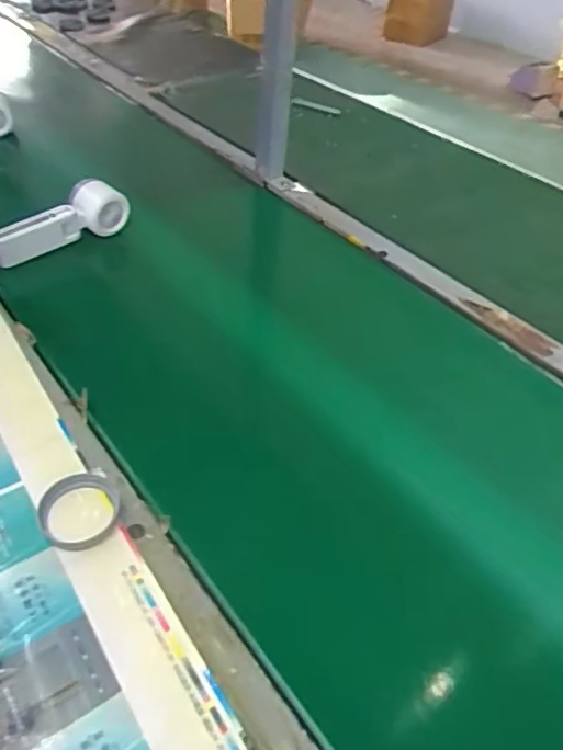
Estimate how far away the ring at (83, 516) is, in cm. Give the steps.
Edge pixels: (37, 511), (119, 511)
Physical span ≈ 6.1 cm
Span in the image = 119 - 37 = 82 px
Focal length ≈ 660 px
Distance from the camera = focal length · physical span / span in the image = 660 · 6.1 / 82 = 49.1 cm
